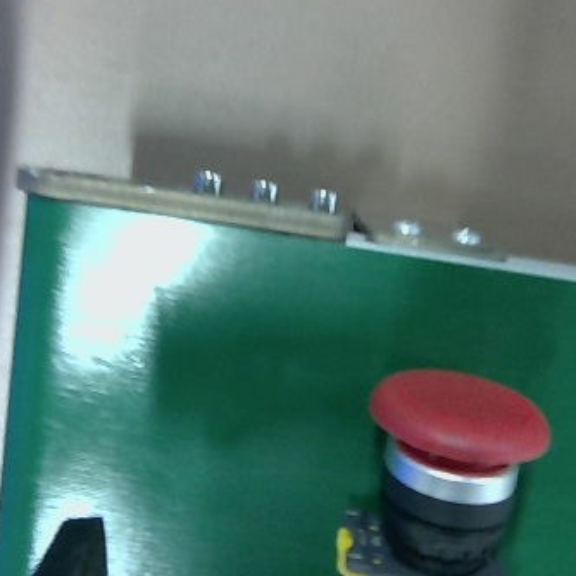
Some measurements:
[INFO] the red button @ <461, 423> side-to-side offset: right: 2.5 centimetres
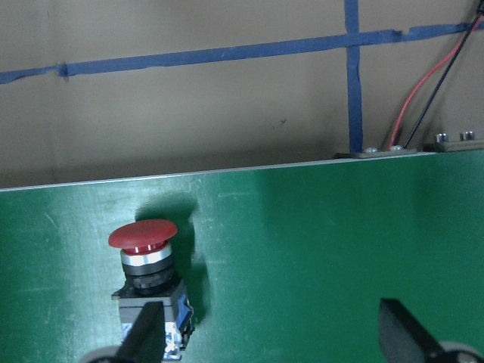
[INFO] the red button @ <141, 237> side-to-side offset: left: 7.0 centimetres
